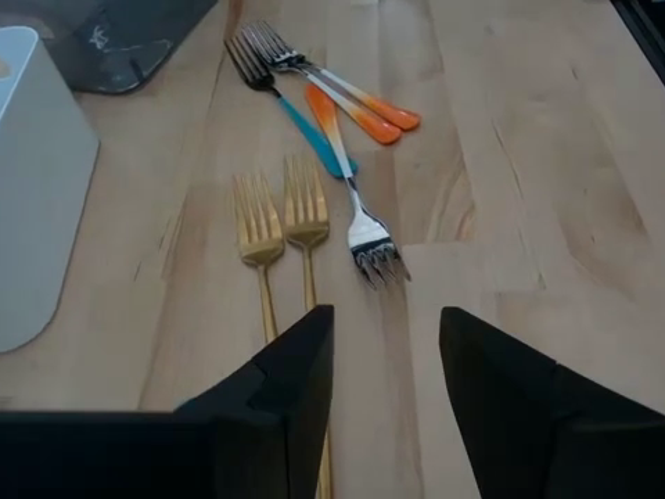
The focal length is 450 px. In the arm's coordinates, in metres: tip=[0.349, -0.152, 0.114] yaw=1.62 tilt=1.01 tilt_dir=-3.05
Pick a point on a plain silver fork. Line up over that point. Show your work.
Plain silver fork: at (371, 250)
Going straight down, the gripper lands at: (394, 454)
Gap right in the picture ~ -0.008 m
Gap up in the picture ~ 0.109 m
Picture right, in the arm's axes = (cos(yaw), sin(yaw)) = (cos(1.62), sin(1.62)) = (-0.049, 0.999)
Picture up, in the arm's axes = (-sin(yaw), cos(yaw)) = (-0.999, -0.049)
Move = gap right * picture right + gap up * picture up = -0.008 * (-0.049, 0.999) + 0.109 * (-0.999, -0.049) = (-0.108, -0.013) m
Target = tip + move = (0.349, -0.152) + (-0.108, -0.013) = (0.241, -0.165) m
Distance to move = sqrt((-0.108)**2 + (-0.013)**2) = 0.109 m
Lined up already (within 0.02 m)? 0.109 >= 0.02, so no
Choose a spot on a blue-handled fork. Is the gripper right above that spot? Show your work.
Blue-handled fork: at (316, 140)
Going straight down, the gripper lands at: (394, 454)
Gap right in the picture ~ -0.044 m
Gap up in the picture ~ 0.203 m
Picture right, in the arm's axes = (cos(yaw), sin(yaw)) = (cos(1.62), sin(1.62)) = (-0.049, 0.999)
Picture up, in the arm's axes = (-sin(yaw), cos(yaw)) = (-0.999, -0.049)
Move = gap right * picture right + gap up * picture up = -0.044 * (-0.049, 0.999) + 0.203 * (-0.999, -0.049) = (-0.201, -0.054) m
Target = tip + move = (0.349, -0.152) + (-0.201, -0.054) = (0.148, -0.206) m
Distance to move = sqrt((-0.201)**2 + (-0.054)**2) = 0.208 m
Lined up (within 0.02 m)? 0.208 >= 0.02, so no
